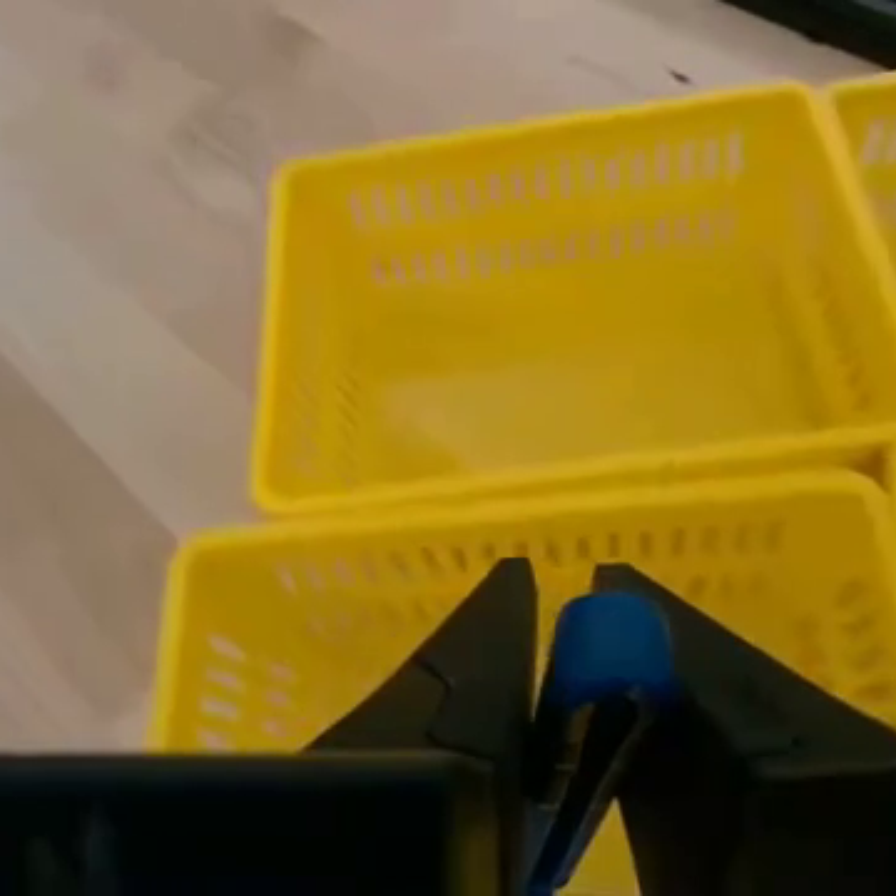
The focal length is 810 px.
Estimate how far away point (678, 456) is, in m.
0.18
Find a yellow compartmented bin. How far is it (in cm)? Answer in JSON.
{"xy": [583, 302], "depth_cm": 27.1}
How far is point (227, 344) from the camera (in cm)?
28.3
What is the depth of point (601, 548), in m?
0.19
